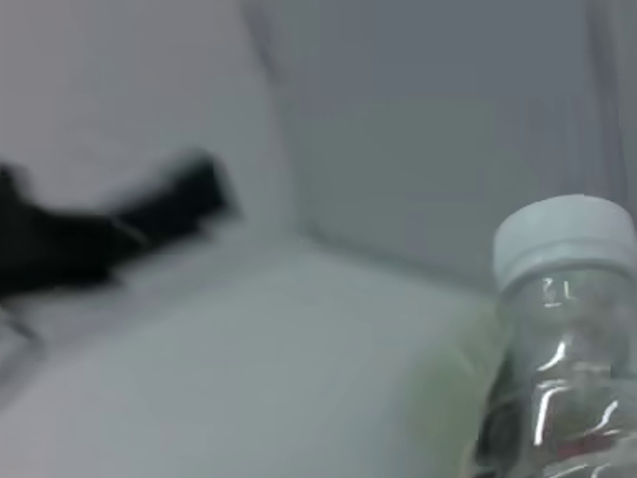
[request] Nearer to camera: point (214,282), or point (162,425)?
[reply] point (162,425)
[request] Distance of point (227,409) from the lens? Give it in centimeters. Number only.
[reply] 74.5
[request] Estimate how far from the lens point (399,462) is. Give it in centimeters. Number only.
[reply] 62.3
